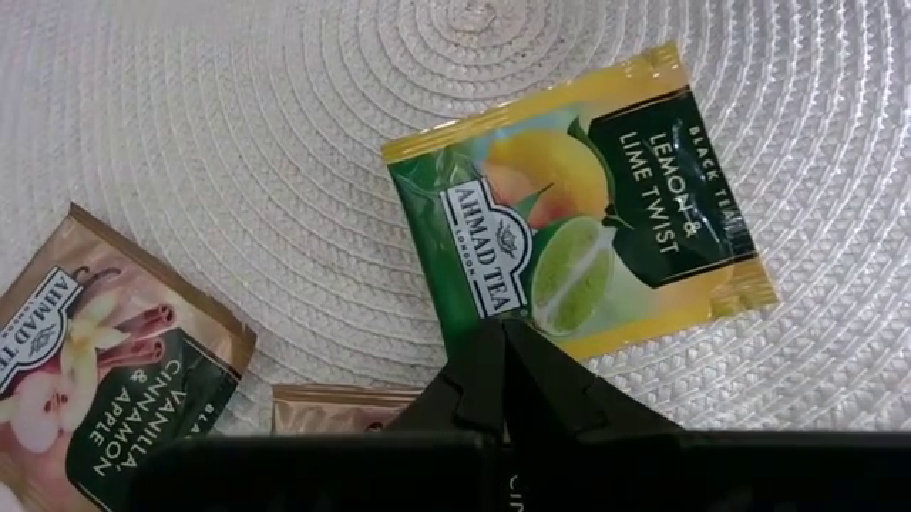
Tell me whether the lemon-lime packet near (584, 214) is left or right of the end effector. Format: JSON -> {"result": "right"}
